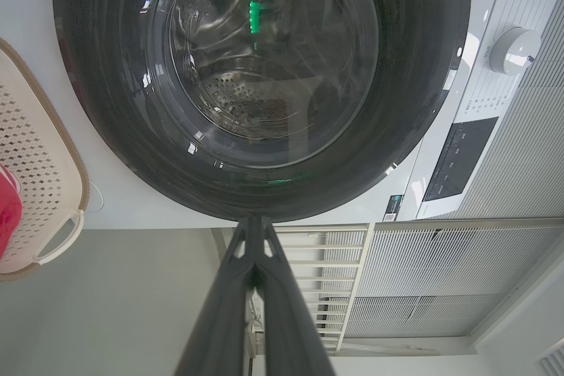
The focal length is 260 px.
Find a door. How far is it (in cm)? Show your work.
Location: (117, 104)
Opposite edges: (85, 111), (440, 111)
Size in pixels = 440 - 85 = 355 px
Physical size ≈ 49.9 cm
Distance = focal length · physical size / size in pixels = 260 · 49.9 / 355 = 36.5 cm
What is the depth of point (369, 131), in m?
0.38
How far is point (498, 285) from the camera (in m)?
1.91
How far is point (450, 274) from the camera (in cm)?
190.3
